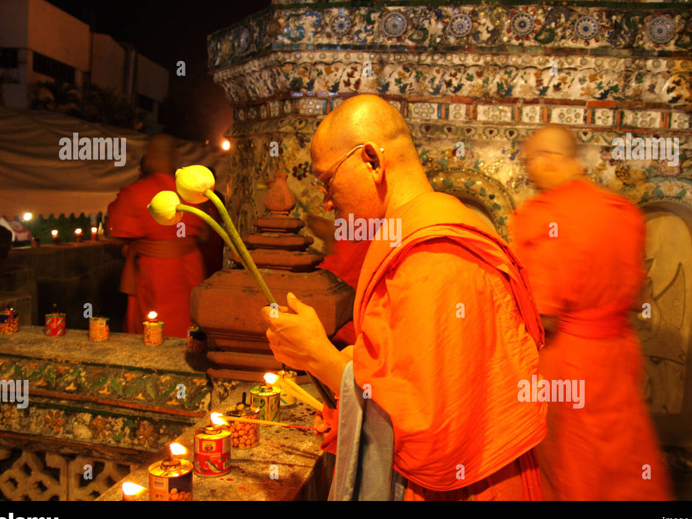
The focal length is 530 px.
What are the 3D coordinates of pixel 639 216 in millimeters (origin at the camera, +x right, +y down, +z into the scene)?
(1473, -213, 2621)

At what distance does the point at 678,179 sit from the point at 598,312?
207 centimetres

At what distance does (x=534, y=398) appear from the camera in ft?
4.08

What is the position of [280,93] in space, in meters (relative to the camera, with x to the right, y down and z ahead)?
(-0.54, -1.38, 4.45)

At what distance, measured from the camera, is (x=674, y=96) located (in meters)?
3.85

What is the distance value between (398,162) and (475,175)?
113 inches

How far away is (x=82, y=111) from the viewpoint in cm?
1279

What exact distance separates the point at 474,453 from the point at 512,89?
11.4 feet

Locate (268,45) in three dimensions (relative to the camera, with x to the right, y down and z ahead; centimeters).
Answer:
(-62, -171, 429)

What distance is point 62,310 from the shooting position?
644cm

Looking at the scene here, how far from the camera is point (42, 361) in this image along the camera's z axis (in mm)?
2657

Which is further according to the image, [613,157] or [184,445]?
[613,157]

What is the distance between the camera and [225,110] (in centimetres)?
1285

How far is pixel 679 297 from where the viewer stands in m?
4.11

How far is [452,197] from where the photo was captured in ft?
4.75

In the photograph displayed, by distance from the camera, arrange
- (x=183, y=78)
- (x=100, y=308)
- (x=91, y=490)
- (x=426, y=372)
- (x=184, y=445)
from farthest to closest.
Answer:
(x=183, y=78), (x=100, y=308), (x=91, y=490), (x=184, y=445), (x=426, y=372)

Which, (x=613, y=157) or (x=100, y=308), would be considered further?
(x=100, y=308)

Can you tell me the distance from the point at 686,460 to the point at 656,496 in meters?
1.78

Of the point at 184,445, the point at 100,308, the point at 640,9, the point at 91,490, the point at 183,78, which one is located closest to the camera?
the point at 184,445

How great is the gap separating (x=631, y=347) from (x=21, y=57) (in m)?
14.9

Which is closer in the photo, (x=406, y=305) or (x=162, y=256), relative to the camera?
(x=406, y=305)

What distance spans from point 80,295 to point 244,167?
3.43m

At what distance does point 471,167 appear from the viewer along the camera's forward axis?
415 cm
